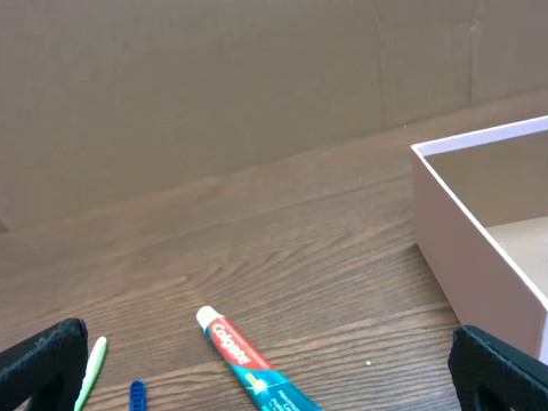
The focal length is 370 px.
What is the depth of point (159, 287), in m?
0.40
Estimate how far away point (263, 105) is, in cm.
56.3
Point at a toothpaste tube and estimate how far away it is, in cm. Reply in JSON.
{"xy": [274, 394], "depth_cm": 24.6}
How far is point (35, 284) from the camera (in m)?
0.46
